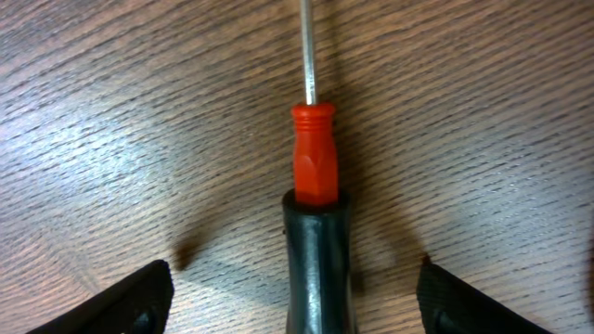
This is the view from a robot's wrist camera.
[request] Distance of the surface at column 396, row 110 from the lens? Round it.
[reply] About 0.08 metres
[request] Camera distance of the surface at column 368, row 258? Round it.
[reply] About 0.10 metres
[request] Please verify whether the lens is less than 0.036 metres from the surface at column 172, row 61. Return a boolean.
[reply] False
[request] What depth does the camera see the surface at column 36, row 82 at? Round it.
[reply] About 0.08 metres
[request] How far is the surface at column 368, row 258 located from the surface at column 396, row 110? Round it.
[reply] About 0.05 metres
